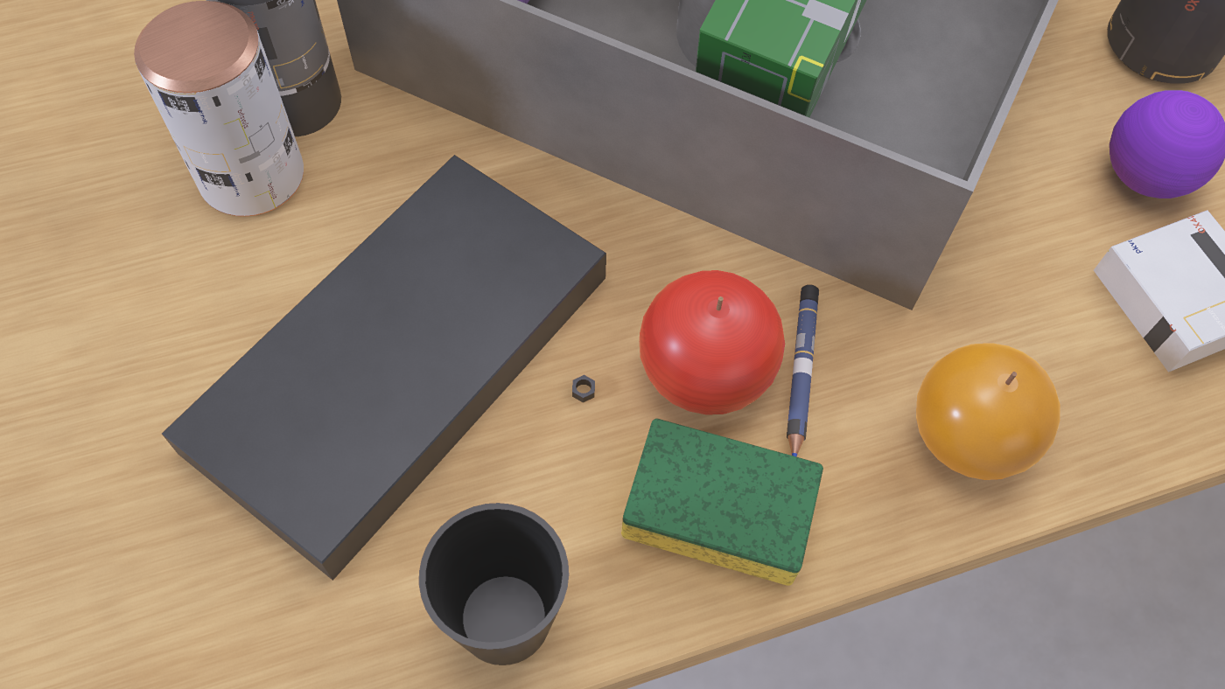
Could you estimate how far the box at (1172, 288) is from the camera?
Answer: 65.4 cm
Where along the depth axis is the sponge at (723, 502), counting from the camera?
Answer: 58.2 cm
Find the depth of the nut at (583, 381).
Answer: 64.2 cm
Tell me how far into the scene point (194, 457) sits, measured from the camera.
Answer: 58.6 cm
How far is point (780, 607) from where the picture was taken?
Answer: 58.6 cm
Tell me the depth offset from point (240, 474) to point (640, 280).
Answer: 9.8 cm
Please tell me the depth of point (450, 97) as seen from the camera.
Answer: 72.7 cm
